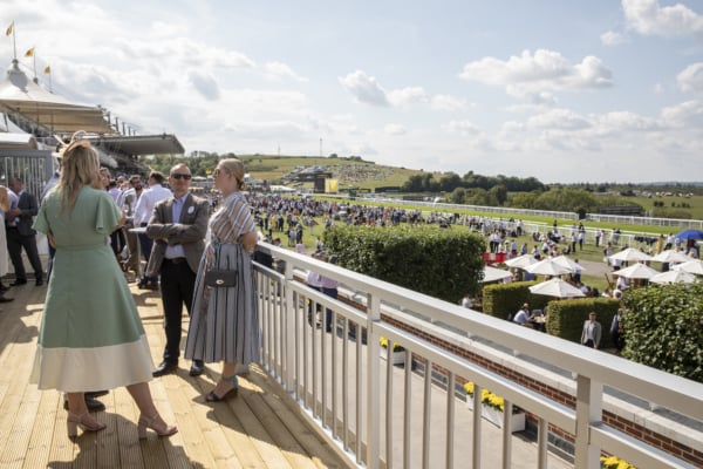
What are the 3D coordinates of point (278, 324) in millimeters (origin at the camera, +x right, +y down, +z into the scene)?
(-547, 670, 4129)

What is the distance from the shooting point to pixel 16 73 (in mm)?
18531

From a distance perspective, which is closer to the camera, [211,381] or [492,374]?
[492,374]

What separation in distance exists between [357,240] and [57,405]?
15286 millimetres

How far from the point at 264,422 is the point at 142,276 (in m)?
5.06

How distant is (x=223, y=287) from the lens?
3707 mm

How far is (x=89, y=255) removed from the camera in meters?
2.95

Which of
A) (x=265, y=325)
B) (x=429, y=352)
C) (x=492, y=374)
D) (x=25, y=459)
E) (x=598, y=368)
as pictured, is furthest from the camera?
(x=265, y=325)

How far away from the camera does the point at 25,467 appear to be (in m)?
3.00

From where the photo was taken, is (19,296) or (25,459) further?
(19,296)

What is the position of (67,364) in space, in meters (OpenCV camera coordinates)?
(-1.52, 0.69, 2.95)

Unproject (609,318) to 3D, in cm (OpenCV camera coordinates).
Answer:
(765, 248, 1636)

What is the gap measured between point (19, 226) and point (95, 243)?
6.42m

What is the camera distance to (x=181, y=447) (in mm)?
3262

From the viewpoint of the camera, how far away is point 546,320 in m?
16.4

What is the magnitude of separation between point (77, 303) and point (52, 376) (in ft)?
1.42

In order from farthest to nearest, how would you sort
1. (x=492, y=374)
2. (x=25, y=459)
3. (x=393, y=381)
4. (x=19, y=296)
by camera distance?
(x=19, y=296) > (x=25, y=459) > (x=393, y=381) > (x=492, y=374)

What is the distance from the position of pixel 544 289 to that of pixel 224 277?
1545 centimetres

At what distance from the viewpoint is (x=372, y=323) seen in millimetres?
2551

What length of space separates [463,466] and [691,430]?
148 inches

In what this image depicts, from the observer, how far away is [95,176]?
301 cm

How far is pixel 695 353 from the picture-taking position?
305 inches

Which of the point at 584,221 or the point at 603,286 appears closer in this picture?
the point at 603,286
